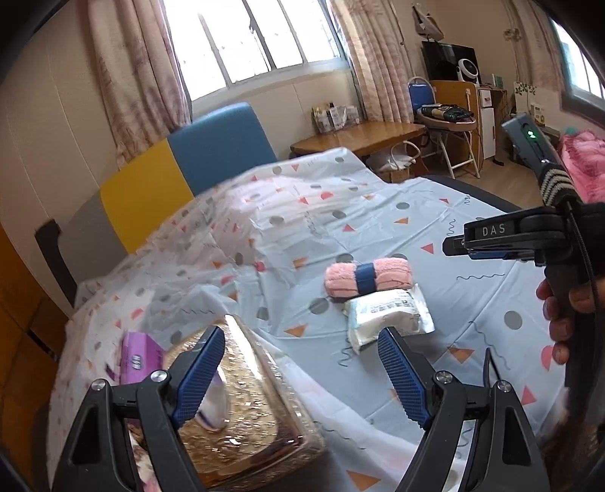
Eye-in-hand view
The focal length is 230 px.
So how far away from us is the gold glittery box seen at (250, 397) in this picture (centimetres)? 16.5 cm
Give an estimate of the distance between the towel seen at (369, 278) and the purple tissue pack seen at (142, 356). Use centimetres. 31.4 cm
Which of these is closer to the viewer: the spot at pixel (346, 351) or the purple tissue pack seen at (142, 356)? the purple tissue pack seen at (142, 356)
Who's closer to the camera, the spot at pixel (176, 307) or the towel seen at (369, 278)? the towel seen at (369, 278)
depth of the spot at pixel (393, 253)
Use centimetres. 38.1 cm
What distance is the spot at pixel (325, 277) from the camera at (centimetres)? 34.6 cm
